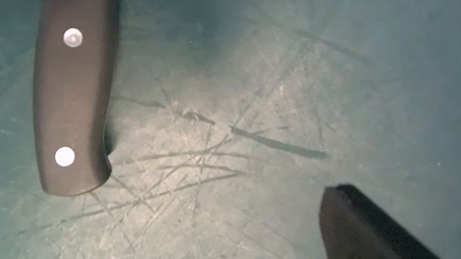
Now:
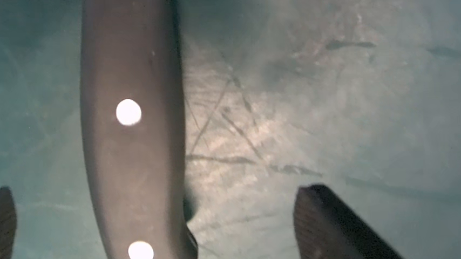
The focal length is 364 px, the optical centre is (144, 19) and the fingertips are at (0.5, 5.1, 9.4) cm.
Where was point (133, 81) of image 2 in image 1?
[80, 14]
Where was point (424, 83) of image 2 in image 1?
[290, 56]
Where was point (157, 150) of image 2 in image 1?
[90, 71]
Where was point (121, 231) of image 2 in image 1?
[52, 136]
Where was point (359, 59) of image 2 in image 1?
[246, 32]
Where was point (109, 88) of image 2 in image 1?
[61, 17]
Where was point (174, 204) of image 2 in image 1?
[97, 123]
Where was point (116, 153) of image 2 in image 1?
[58, 68]
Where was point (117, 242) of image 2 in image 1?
[47, 145]
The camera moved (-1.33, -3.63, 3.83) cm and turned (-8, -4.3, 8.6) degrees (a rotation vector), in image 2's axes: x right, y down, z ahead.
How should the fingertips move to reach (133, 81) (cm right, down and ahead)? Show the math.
Same point in image 1: (80, 14)
Lens distortion: small
With the camera's turn undone = (80, 14) rotated by (8, 4.3, -8.6) degrees = (103, -29)
Disparity in y = -29 - 81 = -110 px
Pixels from centre = -29 - 19 = -48 px
Depth = (focal length × move down - pixels from centre × move ahead) / disparity = (364 × (-3.63) - (-48) × 3.83) / (-110) = (-1321.32 - (-183.84)) / (-110) = -1137.48 / (-110) = 10.3 cm
Right of the camera = (x - centre x) × depth / focal length = (133 - 144) × 10.3 / 364 = -0.3 cm
Down from the camera = (y - centre y) × depth / focal length = (81 - 19) × 10.3 / 364 = 1.8 cm
Offset = (right, down, depth) - fingertips = (-0.3, 1.8, 10.3) - (0.5, 5.1, 9.4) = (-0.8, -3.3, 0.9) cm
Between the fingers? no
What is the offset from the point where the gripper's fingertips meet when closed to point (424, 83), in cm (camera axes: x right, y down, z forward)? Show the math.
Same point in image 1: (290, 56)
Lens distortion: small
With the camera's turn undone = (290, 56) rotated by (8, 4.3, -8.6) degrees = (323, -19)
Disparity in y = -19 - 83 = -102 px
Pixels from centre = -19 - 19 = -38 px
Depth = (focal length × move down - pixels from centre × move ahead) / disparity = (364 × (-3.63) - (-38) × 3.83) / (-102) = (-1321.32 - (-145.54)) / (-102) = -1175.78 / (-102) = 11.5 cm
Right of the camera = (x - centre x) × depth / focal length = (424 - 144) × 11.5 / 364 = 8.8 cm
Down from the camera = (y - centre y) × depth / focal length = (83 - 19) × 11.5 / 364 = 2.0 cm
Offset = (right, down, depth) - fingertips = (8.8, 2.0, 11.5) - (0.5, 5.1, 9.4) = (8.3, -3.1, 2.1) cm
Between the fingers? no
